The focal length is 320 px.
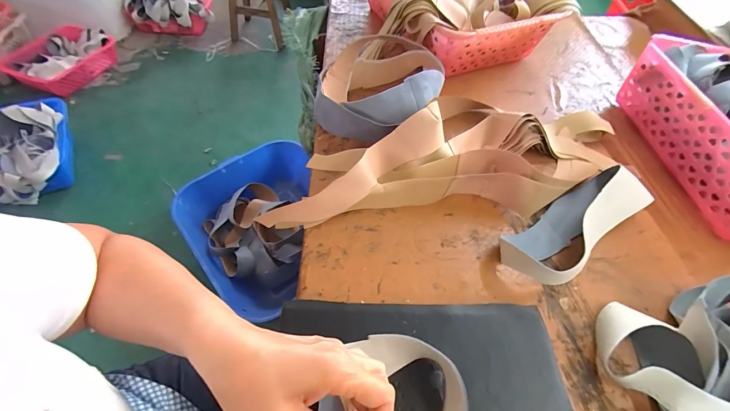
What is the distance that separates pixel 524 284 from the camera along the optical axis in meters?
0.434

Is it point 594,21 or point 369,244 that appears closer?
point 369,244

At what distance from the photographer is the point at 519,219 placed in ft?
1.610

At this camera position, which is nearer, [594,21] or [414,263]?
[414,263]

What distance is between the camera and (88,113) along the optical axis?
1.332 m

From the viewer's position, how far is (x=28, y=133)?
1.056 metres

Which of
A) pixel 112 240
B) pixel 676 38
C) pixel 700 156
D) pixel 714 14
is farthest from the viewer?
pixel 714 14

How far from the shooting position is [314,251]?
0.439 metres

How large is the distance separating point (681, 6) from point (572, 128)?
640 mm

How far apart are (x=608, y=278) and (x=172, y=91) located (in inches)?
66.77

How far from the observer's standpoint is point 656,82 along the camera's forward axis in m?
0.567

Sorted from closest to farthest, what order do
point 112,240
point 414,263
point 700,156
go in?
point 112,240, point 414,263, point 700,156

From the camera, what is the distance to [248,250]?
41.88 inches

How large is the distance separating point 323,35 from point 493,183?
0.548 metres

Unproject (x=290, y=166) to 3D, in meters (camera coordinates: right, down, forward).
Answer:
(-0.283, -0.148, 1.222)

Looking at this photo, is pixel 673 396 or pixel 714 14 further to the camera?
pixel 714 14

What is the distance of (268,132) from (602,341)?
1371mm

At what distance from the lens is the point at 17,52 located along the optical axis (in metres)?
1.327

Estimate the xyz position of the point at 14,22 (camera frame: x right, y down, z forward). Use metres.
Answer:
(-1.479, -0.771, 1.364)

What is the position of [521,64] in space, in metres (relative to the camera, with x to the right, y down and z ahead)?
(0.349, -0.314, 0.721)

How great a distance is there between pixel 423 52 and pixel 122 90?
1.518 m

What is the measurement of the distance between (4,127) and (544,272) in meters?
1.629

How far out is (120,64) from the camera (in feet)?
5.068
